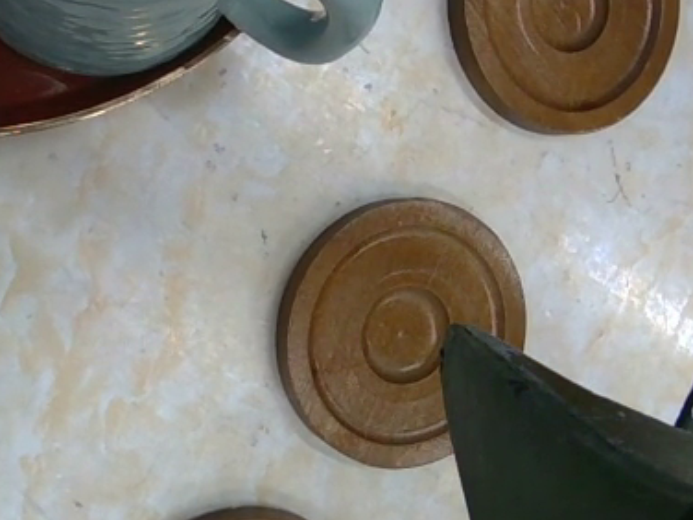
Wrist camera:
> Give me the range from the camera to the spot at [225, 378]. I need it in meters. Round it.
Approx. 0.31 m
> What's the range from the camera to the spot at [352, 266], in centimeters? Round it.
Approx. 32 cm
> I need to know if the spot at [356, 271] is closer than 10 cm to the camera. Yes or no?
No
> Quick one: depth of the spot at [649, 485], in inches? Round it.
Approx. 3 in
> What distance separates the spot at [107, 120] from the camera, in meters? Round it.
Approx. 0.28 m
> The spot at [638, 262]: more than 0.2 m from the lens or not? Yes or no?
Yes
